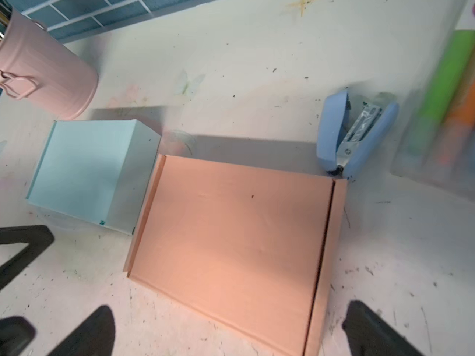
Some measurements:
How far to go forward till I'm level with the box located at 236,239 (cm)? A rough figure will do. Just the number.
8
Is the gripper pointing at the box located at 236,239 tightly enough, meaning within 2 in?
Yes.
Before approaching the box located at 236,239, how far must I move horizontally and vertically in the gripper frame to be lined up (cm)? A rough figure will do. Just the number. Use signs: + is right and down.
(1, 3)
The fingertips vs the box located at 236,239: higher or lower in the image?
Lower.
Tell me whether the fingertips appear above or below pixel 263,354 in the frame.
Above.
